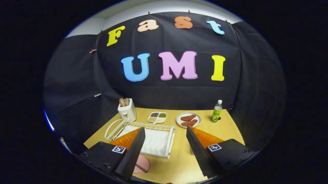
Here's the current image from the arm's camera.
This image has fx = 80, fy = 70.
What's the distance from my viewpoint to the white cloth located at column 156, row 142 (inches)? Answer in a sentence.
The depth of the white cloth located at column 156, row 142 is 17.1 in.
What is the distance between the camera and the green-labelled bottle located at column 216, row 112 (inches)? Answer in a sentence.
The range from the camera to the green-labelled bottle located at column 216, row 112 is 20.4 in.
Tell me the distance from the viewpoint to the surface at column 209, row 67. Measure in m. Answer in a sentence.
The surface at column 209, row 67 is at a depth of 0.685 m.
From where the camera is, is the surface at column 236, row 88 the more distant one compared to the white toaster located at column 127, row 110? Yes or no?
yes
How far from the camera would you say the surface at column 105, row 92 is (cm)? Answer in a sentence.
The surface at column 105, row 92 sits 86.1 cm from the camera.
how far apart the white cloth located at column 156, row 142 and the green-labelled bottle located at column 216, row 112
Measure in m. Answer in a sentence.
The white cloth located at column 156, row 142 and the green-labelled bottle located at column 216, row 112 are 0.469 m apart.
